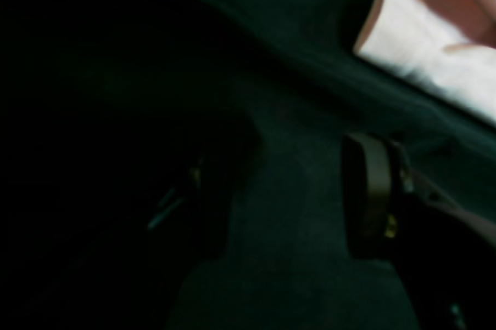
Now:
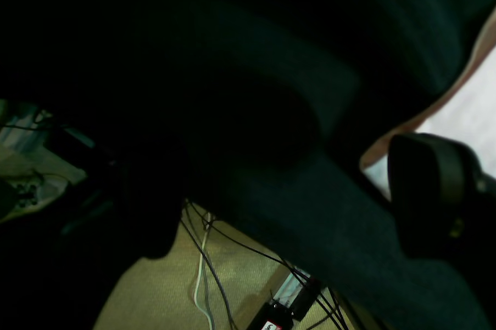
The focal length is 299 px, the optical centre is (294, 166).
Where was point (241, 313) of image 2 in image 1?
out of view
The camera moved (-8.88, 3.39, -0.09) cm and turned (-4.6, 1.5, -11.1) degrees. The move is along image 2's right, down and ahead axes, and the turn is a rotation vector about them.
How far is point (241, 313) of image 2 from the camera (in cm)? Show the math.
Match in image 1: out of view, so can't triangulate
Depth by eye: about 94.3 cm
